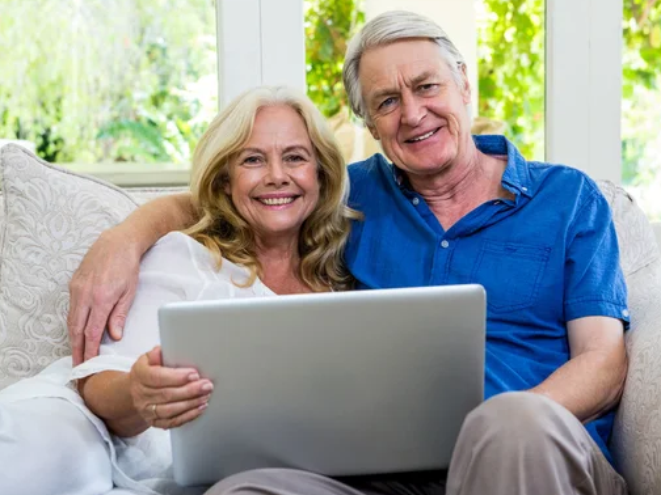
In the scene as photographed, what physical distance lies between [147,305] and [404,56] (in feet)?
2.16

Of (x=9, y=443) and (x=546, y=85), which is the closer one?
(x=9, y=443)

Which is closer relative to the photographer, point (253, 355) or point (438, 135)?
point (253, 355)

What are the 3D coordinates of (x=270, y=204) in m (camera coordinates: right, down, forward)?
(-0.11, -0.08, 1.72)

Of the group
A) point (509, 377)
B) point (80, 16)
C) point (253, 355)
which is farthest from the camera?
point (80, 16)

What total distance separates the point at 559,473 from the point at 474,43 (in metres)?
1.79

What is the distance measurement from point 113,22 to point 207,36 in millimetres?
250

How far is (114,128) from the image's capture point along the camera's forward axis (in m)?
2.51

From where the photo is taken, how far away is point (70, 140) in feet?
8.18

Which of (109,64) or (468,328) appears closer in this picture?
(468,328)

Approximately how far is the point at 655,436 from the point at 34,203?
118 centimetres

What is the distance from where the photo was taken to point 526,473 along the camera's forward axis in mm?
1121

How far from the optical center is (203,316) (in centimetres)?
113

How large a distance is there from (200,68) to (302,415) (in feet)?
5.06

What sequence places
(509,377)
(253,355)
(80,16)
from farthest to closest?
(80,16), (509,377), (253,355)

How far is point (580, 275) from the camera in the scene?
1.64 meters

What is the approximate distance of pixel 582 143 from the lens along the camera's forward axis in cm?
276

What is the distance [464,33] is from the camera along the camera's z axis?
2.70 meters

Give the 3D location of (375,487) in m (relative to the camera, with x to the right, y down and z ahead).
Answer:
(0.07, 0.37, 1.45)

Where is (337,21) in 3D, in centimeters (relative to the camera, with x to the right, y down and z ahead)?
(2, -63, 261)

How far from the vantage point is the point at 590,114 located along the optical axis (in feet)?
9.05

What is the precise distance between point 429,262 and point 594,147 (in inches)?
49.1

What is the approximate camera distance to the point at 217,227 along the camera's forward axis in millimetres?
1783
